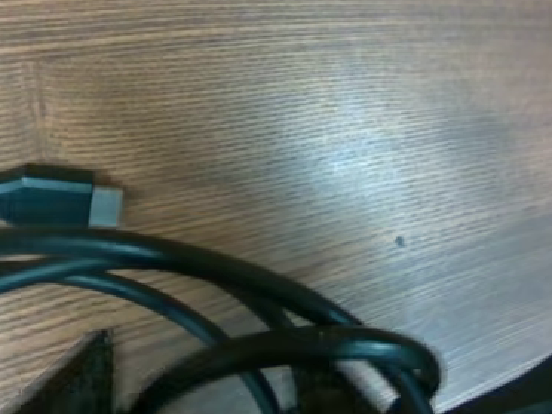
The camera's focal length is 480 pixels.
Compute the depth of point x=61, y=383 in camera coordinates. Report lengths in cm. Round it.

7 cm

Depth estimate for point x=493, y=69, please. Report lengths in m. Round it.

0.27 m

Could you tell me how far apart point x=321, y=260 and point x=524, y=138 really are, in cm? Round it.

15 cm

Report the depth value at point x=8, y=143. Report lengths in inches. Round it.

6 in

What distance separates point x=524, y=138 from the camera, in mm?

286 mm

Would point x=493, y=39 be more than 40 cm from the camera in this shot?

no

